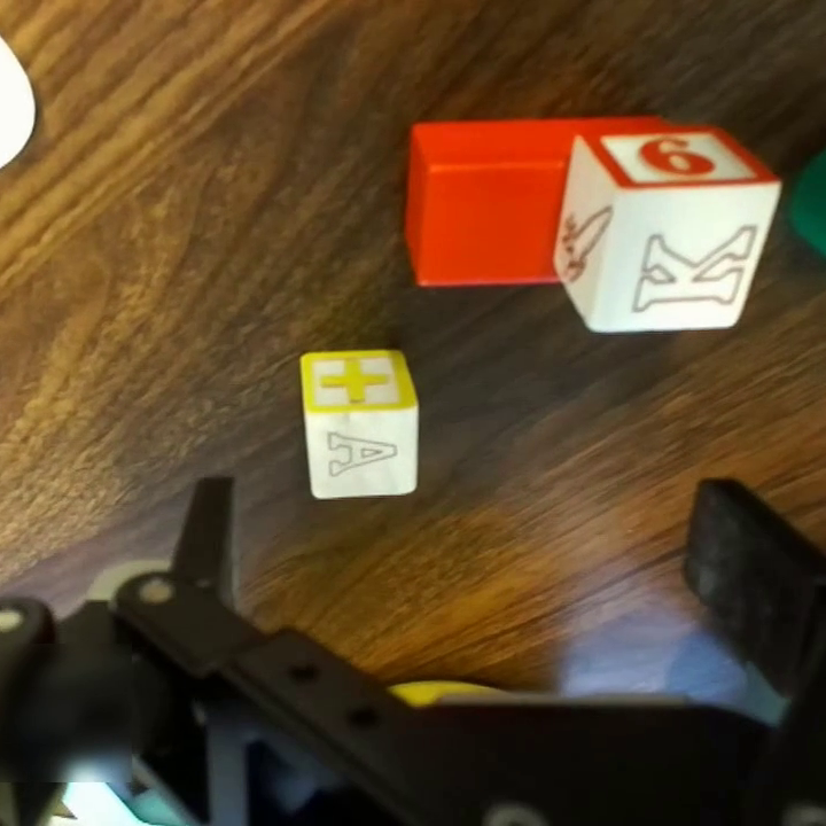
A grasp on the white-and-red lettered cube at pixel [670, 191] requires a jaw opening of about four centimetres.
